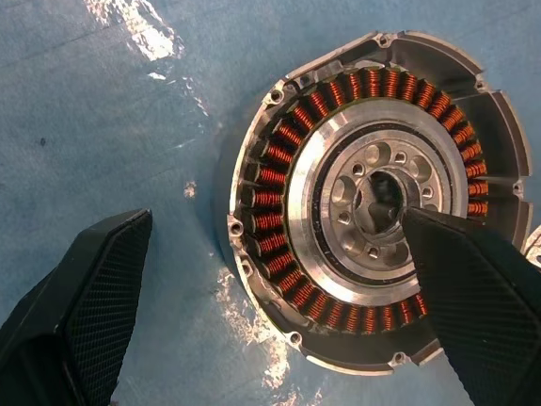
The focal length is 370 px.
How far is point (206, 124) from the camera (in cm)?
11.7
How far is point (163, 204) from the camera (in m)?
0.114
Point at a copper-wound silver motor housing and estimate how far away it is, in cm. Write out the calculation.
Pixel: (391, 123)
Opposite edges: (272, 323), (475, 62)
Apparent span = √((475 - 272)² + (323 - 62)²) = 331 px
Real span ≈ 9.7 cm
Distance = focal length × real span / apparent span = 370 × 9.7 / 331 = 10.8 cm
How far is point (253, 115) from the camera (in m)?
0.108
